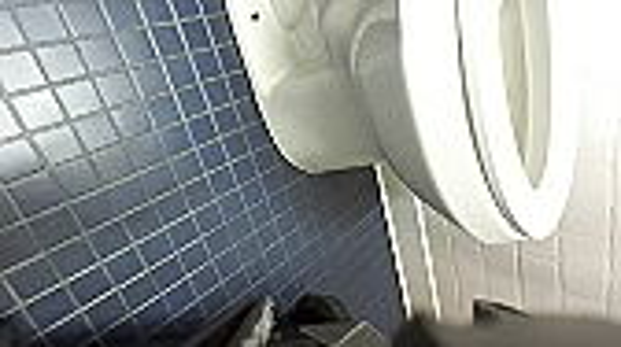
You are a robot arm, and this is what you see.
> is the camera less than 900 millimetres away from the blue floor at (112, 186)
yes
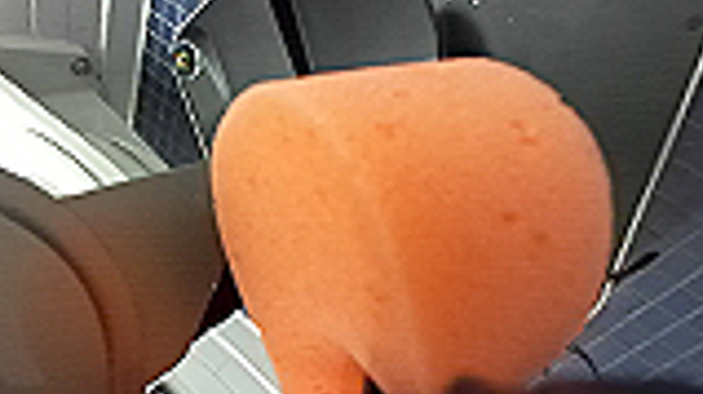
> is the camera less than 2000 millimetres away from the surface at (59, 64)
yes
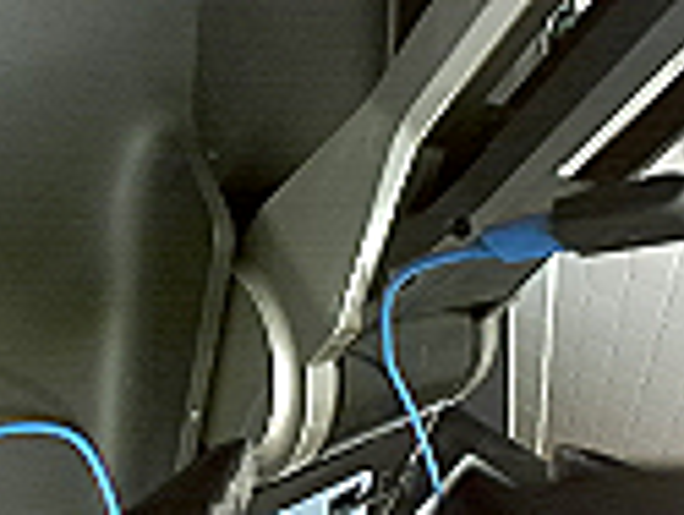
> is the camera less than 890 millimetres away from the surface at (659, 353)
no
